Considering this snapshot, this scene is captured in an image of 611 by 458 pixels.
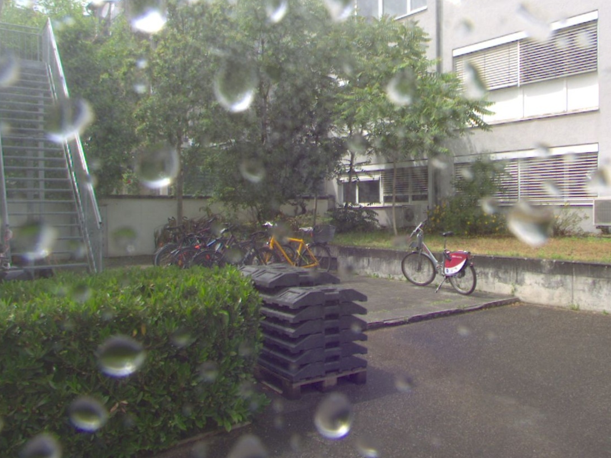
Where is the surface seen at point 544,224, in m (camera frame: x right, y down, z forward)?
(6.19, -0.10, 13.80)

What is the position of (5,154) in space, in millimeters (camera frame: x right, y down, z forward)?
(-4942, -1185, 9292)

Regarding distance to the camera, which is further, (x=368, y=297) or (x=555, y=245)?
(x=555, y=245)

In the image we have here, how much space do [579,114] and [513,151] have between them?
6.34 ft

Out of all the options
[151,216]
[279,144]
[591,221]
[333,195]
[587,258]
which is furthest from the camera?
[333,195]

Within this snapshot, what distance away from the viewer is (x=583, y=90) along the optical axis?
13030 millimetres

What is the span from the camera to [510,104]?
1464cm

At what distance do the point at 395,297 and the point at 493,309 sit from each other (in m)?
1.55

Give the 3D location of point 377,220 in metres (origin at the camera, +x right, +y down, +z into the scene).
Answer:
(2.08, -0.23, 15.53)

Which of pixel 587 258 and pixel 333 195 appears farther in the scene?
pixel 333 195

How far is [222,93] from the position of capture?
12.3 meters

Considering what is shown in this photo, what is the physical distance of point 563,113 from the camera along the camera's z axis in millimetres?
13472

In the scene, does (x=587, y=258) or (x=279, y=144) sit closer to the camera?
(x=587, y=258)

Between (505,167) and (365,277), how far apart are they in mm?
5017

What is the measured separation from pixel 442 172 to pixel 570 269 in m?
8.78

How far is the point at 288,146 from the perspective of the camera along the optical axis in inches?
546

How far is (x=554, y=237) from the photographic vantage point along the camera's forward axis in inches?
484

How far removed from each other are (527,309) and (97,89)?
42.7 feet

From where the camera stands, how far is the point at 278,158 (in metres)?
13.9

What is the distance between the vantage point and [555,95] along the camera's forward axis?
1360 centimetres

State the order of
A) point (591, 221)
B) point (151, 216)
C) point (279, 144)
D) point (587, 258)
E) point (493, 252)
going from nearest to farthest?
1. point (587, 258)
2. point (493, 252)
3. point (591, 221)
4. point (279, 144)
5. point (151, 216)

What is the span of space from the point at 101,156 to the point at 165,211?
2.54m

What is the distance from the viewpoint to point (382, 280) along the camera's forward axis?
1068 centimetres
